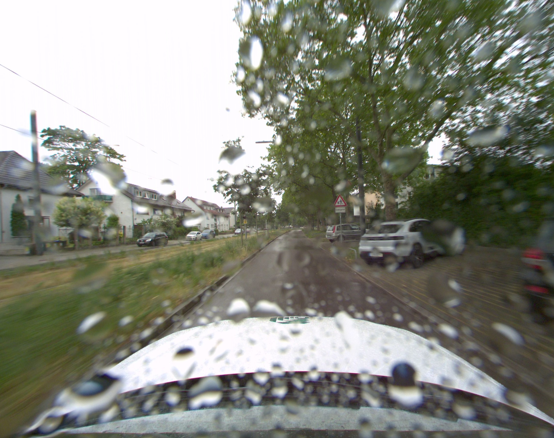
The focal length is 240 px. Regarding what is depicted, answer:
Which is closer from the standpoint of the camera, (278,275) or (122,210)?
(278,275)

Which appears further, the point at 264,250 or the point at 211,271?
the point at 264,250

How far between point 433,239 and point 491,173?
5.32 metres

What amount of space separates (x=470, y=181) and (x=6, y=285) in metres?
18.3

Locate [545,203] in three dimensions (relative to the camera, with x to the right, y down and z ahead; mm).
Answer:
(10077, -568, 8596)

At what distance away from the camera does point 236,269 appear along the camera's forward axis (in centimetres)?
872

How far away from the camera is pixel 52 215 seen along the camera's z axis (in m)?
25.0

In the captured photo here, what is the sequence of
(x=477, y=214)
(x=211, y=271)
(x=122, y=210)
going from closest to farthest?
(x=211, y=271)
(x=477, y=214)
(x=122, y=210)

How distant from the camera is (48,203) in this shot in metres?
28.6

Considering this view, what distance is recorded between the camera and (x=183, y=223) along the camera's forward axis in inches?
1746

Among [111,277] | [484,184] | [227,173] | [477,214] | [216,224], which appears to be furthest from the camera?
[216,224]

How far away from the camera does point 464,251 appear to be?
9.59 meters

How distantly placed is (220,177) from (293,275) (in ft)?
32.9

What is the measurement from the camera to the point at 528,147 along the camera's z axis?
971 centimetres

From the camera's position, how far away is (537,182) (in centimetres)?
848

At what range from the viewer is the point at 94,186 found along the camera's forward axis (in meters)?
38.5

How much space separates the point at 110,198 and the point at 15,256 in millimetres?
20703

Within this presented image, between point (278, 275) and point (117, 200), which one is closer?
point (278, 275)

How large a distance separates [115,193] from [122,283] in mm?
38915

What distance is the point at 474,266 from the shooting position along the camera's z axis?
718cm

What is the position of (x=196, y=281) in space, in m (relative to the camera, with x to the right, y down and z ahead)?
(-2.01, 1.55, 6.09)

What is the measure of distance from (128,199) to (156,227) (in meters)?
6.19

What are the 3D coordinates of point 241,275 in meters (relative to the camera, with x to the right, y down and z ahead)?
(-1.15, 1.81, 7.79)
